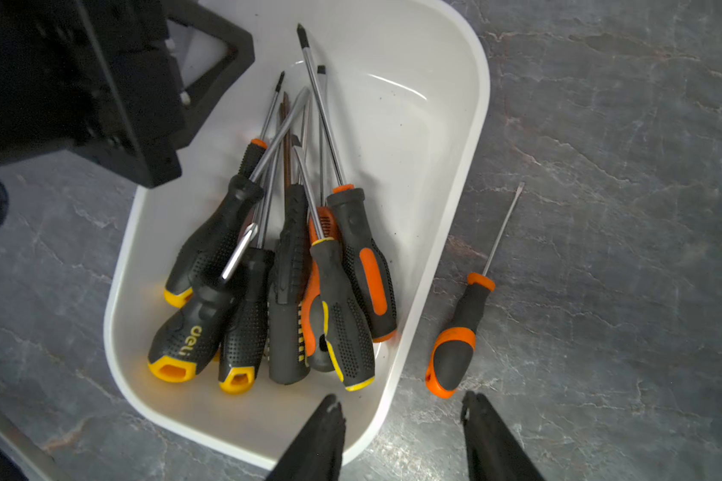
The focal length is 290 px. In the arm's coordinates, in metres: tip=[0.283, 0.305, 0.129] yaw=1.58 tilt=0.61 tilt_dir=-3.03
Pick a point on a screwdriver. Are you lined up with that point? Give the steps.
Screwdriver: pixel (453, 351)
Going straight down, the gripper lands at: (413, 351)
Offset right in the picture ≈ 0.025 m
Offset up in the picture ≈ 0.004 m
Picture right, in the arm's axes = (cos(yaw), sin(yaw)) = (cos(1.58), sin(1.58)) = (-0.009, 1.000)
Picture up, in the arm's axes = (-sin(yaw), cos(yaw)) = (-1.000, -0.009)
Move = offset right * picture right + offset up * picture up = 0.025 * (-0.009, 1.000) + 0.004 * (-1.000, -0.009) = (-0.004, 0.025) m
Goal = tip + move = (0.283, 0.305) + (-0.004, 0.025) = (0.279, 0.330) m
Distance to move = sqrt((-0.004)^2 + 0.025^2) = 0.025 m
Lined up (within 0.02 m)? 0.025 >= 0.02, so no
